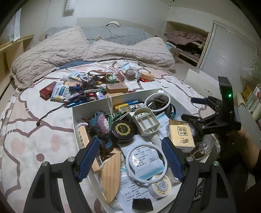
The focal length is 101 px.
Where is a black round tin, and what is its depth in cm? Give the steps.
Pixel: (122, 131)
Opposite edges: (110, 129), (134, 133)
Size in pixels = √((134 − 110)² + (133 − 129)²) = 24 px
True size ≈ 4.7 cm
Distance from the camera = focal length × true size ÷ size in pixels = 101 × 4.7 ÷ 24 = 19.8 cm
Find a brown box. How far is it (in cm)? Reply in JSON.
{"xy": [116, 87], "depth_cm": 35.1}
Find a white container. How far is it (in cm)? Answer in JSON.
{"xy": [114, 99], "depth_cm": 27.4}
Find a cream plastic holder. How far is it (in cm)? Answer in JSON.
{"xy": [146, 122], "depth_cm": 22.4}
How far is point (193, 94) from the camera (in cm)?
46.9
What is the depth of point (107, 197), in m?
0.11
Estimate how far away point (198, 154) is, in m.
0.20
